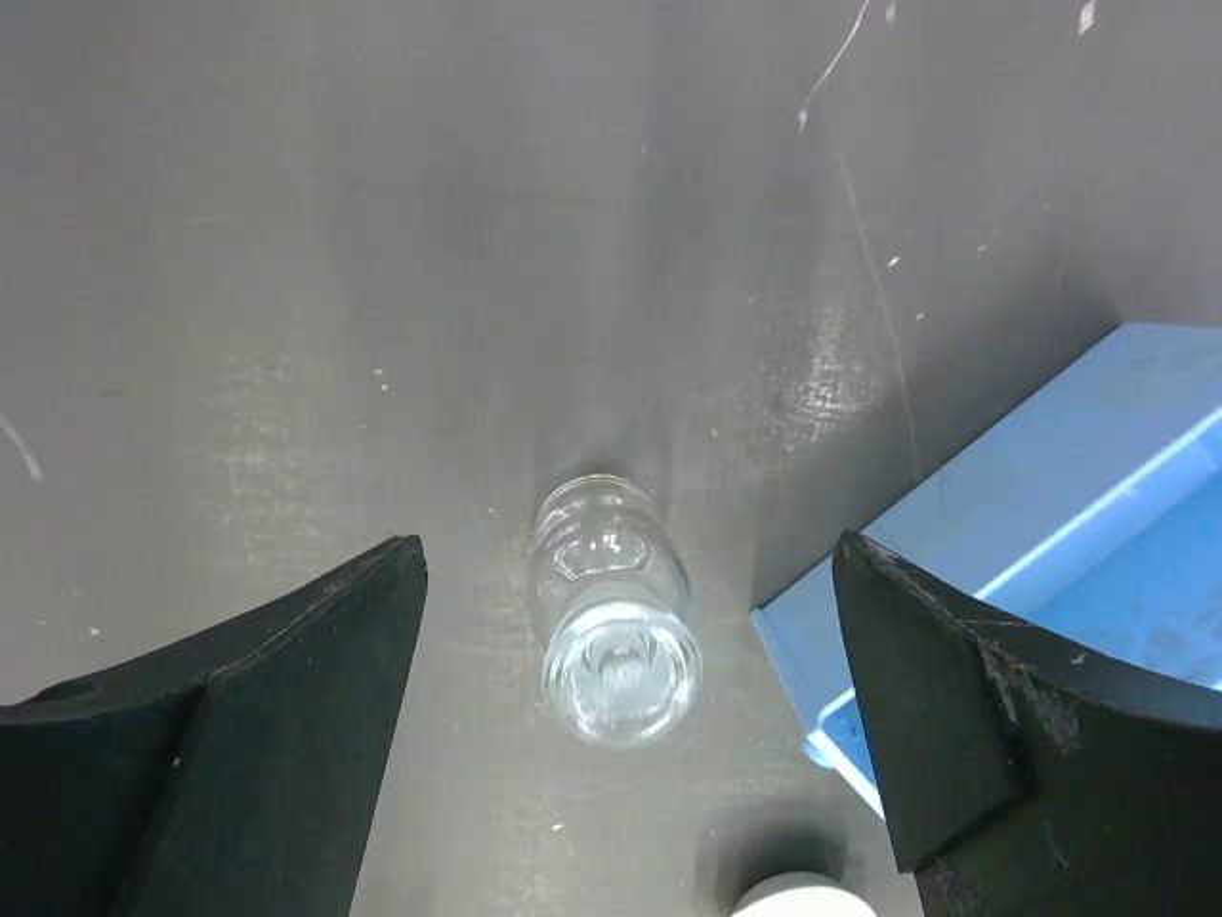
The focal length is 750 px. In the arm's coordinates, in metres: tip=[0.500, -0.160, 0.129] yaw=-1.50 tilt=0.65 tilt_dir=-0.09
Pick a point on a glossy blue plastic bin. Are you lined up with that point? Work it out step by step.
Glossy blue plastic bin: pixel (1075, 516)
Spot straight below the gripper: (592, 446)
Error right in the image ≈ 0.125 m
Error up in the image ≈ -0.009 m
Image right, in the arm's axes = (cos(yaw), sin(yaw)) = (cos(-1.50), sin(-1.50)) = (0.071, -0.997)
Image up, in the arm's axes = (-sin(yaw), cos(yaw)) = (0.997, 0.071)
Move = error right * image right + error up * image up = 0.125 * (0.071, -0.997) + (-0.009) * (0.997, 0.071) = (0.000, -0.125) m
Target = tip + move = (0.500, -0.160) + (0.000, -0.125) = (0.500, -0.285) m
Distance to move = sqrt(0.000^2 + (-0.125)^2) = 0.125 m
Lined up (within 0.02 m)? 0.125 >= 0.02, so no
